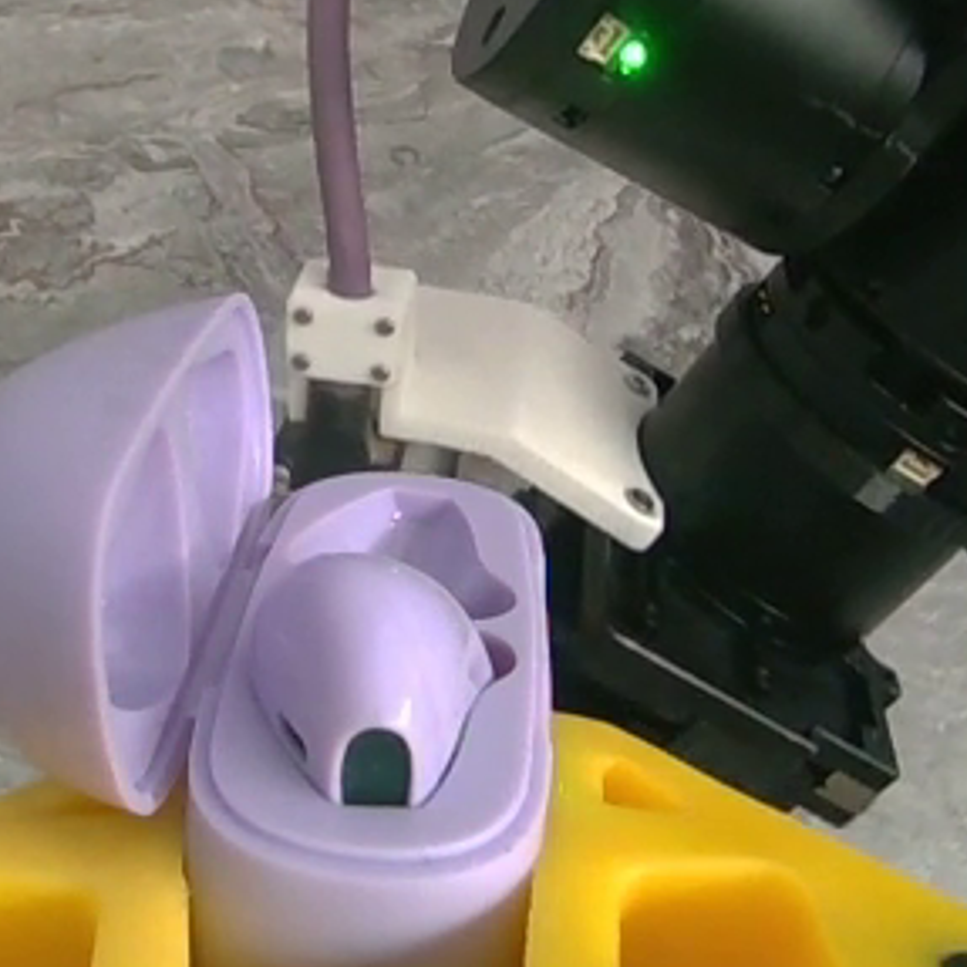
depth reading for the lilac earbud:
7.0 centimetres
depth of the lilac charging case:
6.9 centimetres
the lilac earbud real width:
1.3 centimetres
